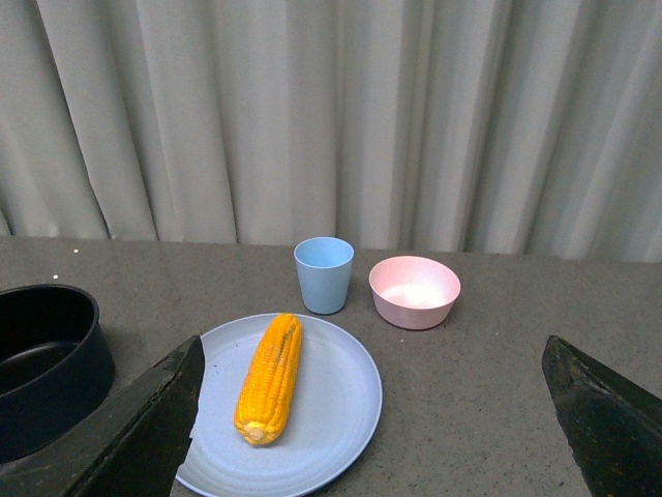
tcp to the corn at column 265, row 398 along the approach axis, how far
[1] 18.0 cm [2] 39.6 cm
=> 1
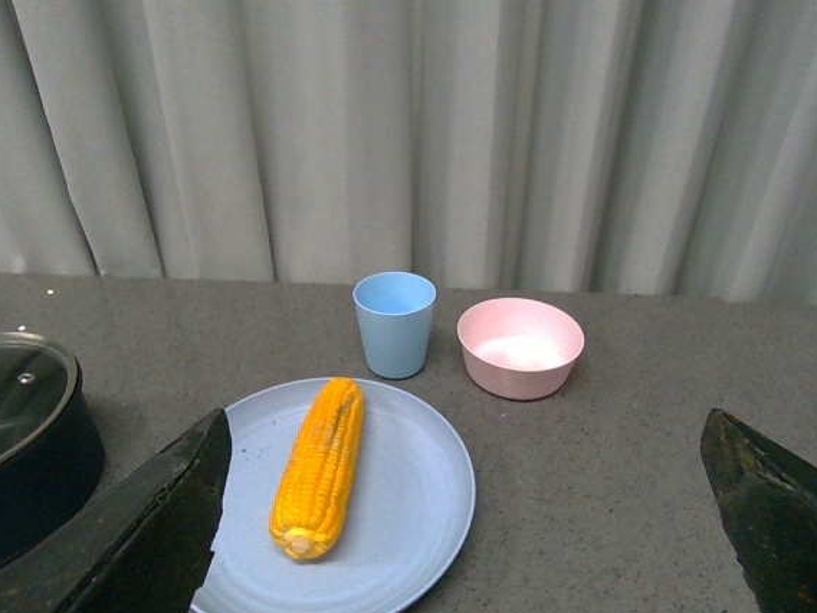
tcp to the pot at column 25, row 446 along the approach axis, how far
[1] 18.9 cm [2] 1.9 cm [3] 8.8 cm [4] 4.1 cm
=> 1
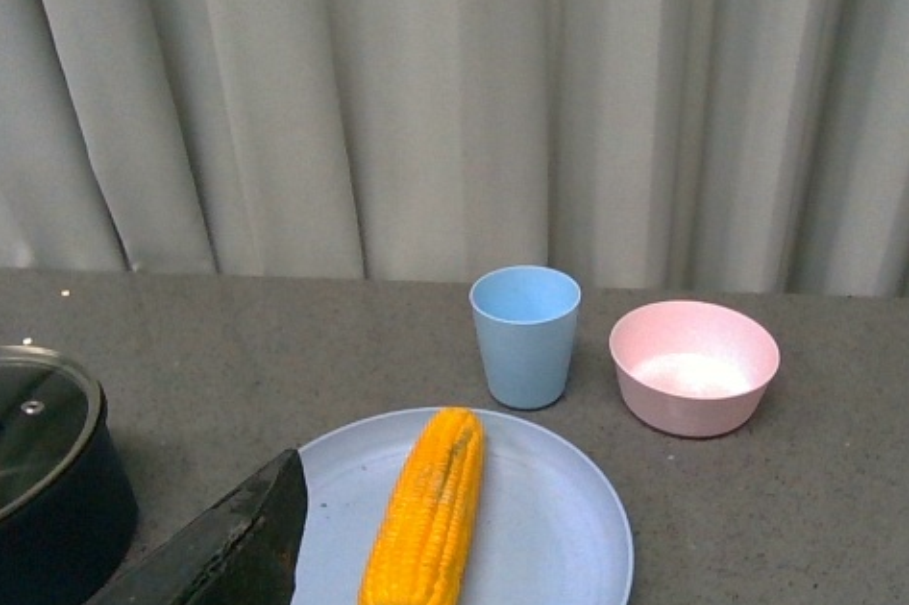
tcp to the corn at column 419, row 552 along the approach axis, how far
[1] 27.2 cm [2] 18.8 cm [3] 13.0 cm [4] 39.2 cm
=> 2
